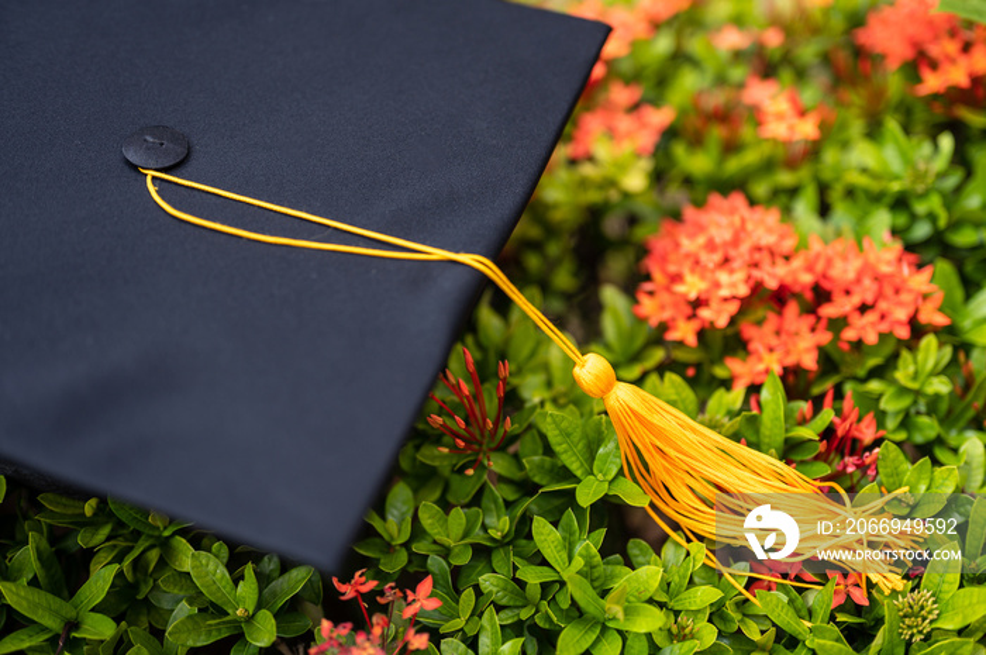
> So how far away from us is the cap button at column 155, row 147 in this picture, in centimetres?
29.9 cm
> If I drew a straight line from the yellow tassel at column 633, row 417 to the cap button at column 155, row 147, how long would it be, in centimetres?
19.5 cm
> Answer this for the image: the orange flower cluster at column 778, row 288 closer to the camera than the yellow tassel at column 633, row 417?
No
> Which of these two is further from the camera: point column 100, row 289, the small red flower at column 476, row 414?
The small red flower at column 476, row 414
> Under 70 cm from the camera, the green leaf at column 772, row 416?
Yes
